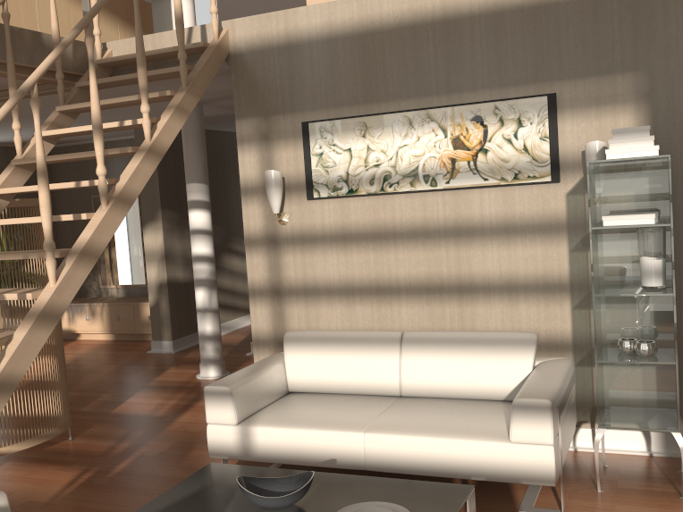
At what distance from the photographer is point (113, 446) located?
5.09 m

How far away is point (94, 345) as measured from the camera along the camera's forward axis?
8.98 meters

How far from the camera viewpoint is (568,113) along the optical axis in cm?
440

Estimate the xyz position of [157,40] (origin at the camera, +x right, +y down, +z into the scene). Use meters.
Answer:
(-1.24, -1.46, 5.31)

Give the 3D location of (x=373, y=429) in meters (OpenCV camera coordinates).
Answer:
(0.15, 0.84, 3.85)

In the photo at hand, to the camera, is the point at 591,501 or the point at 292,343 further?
the point at 292,343

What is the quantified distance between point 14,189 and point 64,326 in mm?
5449

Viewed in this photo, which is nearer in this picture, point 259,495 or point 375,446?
point 259,495

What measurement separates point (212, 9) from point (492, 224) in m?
2.21

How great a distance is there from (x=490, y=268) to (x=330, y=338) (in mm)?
1011

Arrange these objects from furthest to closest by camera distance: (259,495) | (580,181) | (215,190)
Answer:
(215,190), (580,181), (259,495)

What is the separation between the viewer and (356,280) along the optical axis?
4.95 m

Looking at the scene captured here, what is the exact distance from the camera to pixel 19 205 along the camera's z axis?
4.81 meters

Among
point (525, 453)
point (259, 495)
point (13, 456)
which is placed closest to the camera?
point (259, 495)

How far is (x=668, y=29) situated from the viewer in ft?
13.7

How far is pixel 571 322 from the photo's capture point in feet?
14.8

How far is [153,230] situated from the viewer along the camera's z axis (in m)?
8.17

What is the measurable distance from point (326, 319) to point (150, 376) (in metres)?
2.73

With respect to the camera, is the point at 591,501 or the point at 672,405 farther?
the point at 672,405

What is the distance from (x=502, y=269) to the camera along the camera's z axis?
182 inches

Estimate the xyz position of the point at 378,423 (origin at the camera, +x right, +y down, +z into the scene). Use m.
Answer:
(0.18, 0.82, 3.92)

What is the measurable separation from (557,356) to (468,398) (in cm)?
65

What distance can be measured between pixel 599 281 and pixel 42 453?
11.7 feet
